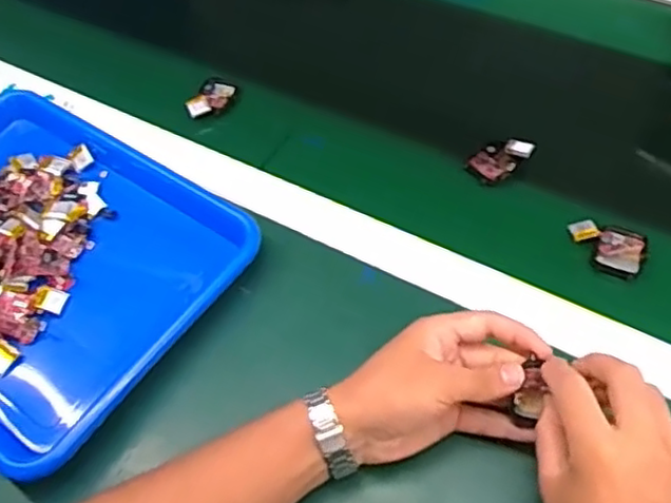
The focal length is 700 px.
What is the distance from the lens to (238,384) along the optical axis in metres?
0.516

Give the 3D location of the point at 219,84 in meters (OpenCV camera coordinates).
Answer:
(-0.114, -0.164, 0.676)

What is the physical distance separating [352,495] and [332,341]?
122mm

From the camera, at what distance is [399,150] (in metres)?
0.597

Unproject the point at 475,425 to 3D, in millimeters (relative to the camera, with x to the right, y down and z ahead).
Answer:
(90, 113, 459)

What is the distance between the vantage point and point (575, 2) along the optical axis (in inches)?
29.94

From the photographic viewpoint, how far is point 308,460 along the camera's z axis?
1.377 feet

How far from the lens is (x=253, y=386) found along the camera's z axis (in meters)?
0.517

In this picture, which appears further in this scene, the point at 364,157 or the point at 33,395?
the point at 364,157

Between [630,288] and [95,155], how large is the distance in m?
0.465

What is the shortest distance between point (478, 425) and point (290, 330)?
15.7 centimetres

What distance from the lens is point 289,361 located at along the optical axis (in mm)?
526

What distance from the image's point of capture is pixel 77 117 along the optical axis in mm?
681

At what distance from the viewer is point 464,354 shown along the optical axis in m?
0.455

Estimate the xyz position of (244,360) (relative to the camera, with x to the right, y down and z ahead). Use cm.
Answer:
(-6.9, 8.1, 52.2)

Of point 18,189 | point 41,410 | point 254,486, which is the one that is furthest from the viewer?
point 18,189

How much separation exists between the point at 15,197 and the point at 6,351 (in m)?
0.142

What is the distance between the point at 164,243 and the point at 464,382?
273 millimetres

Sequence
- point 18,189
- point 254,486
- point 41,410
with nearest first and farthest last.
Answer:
point 254,486 → point 41,410 → point 18,189

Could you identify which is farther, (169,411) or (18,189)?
(18,189)

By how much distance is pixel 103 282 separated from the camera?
0.559m

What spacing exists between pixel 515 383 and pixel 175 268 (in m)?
0.274
